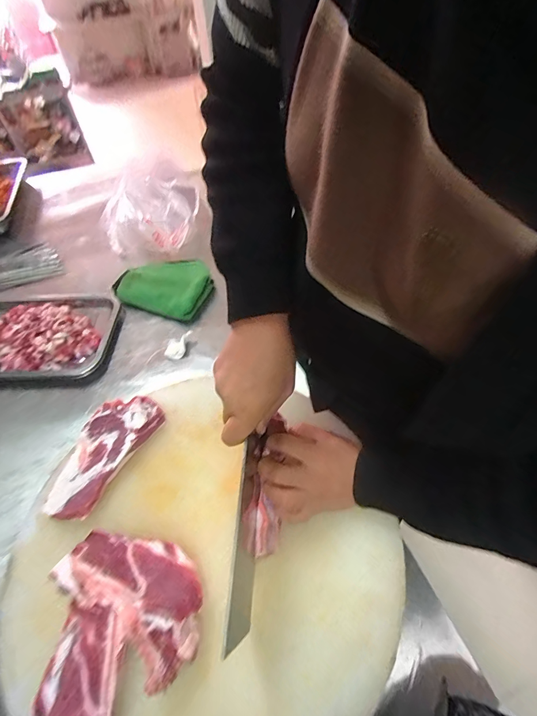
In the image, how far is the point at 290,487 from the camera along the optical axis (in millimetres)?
390

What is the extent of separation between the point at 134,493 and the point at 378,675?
0.33 m

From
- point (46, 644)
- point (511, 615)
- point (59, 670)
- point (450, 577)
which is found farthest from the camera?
point (450, 577)

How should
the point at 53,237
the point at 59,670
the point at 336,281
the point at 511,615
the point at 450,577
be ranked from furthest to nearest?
the point at 450,577, the point at 511,615, the point at 53,237, the point at 59,670, the point at 336,281

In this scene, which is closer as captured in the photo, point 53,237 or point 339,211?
point 339,211

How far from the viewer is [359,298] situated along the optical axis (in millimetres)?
279

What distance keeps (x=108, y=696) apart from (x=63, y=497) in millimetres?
209

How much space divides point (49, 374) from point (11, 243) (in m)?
0.46

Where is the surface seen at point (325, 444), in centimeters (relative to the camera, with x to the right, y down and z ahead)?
(6.9, 10.4, 43.5)

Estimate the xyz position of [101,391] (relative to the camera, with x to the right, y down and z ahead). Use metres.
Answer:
(-0.290, 0.057, 0.621)

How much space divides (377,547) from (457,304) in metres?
0.32

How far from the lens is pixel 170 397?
1.788 ft

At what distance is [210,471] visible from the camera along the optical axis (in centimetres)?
48.2

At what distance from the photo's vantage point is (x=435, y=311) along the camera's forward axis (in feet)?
0.73

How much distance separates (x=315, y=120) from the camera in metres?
0.23

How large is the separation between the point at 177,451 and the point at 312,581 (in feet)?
0.78

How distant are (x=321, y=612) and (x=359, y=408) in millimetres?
220

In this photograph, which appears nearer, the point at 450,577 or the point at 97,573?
the point at 97,573

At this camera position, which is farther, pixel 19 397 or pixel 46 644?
pixel 19 397

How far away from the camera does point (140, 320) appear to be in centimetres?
71.8

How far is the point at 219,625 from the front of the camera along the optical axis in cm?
37.2

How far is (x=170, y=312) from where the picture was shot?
0.69 meters

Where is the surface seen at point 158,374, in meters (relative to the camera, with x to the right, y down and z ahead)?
(-0.194, 0.029, 0.635)
